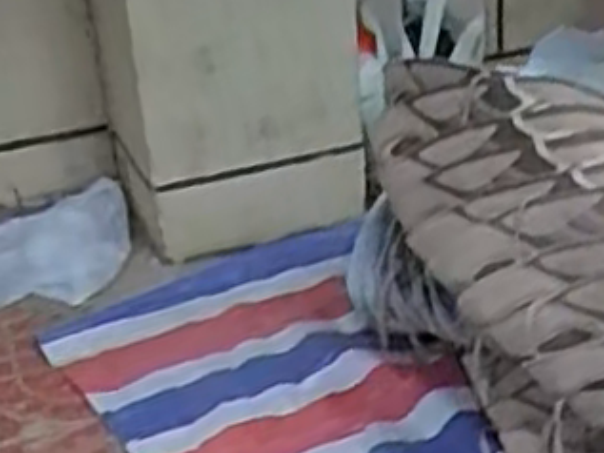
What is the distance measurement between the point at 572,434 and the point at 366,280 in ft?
1.144

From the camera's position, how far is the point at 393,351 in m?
1.297

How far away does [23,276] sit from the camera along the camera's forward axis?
4.792ft

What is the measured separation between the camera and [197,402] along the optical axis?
1322 mm

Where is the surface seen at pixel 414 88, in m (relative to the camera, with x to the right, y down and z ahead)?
(0.102, -0.125, 1.062)

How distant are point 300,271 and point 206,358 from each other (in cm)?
20.0

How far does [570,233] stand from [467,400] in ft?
1.069

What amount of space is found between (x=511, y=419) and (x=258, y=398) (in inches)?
10.94

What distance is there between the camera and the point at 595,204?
935 mm

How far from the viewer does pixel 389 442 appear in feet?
3.894

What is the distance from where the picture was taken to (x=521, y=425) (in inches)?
45.48

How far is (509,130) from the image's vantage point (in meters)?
0.978

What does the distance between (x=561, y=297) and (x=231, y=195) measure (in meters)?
0.627

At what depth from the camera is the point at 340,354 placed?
4.313ft

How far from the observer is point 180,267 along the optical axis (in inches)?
58.60

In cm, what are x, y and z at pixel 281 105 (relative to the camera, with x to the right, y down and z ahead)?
(-2.4, -14.0, 137.3)

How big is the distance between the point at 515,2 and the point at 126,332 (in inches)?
28.17

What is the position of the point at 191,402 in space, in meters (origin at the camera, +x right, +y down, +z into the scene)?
(-0.123, 0.197, 1.321)
